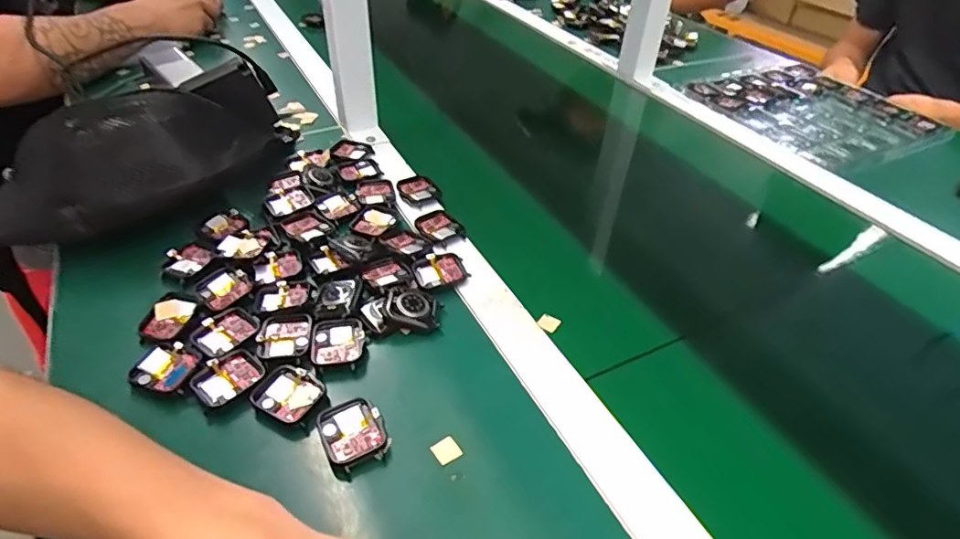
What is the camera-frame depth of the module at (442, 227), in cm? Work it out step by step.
Edge pixels: (414, 227), (463, 227)
True span across the line of sight ≈ 4.6 cm
Apparent span = 463 - 414 = 49 px
Focal length ≈ 540 px
Distance from the camera = focal length × true span / apparent span = 540 × 4.6 / 49 = 50.7 cm
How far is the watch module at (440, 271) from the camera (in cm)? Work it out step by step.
Edge pixels: (413, 274), (464, 265)
True span across the line of sight ≈ 4.5 cm
Apparent span = √((464 - 413)² + (274 - 265)²) = 52 px
Distance from the camera = focal length × true span / apparent span = 540 × 4.5 / 52 = 46.7 cm
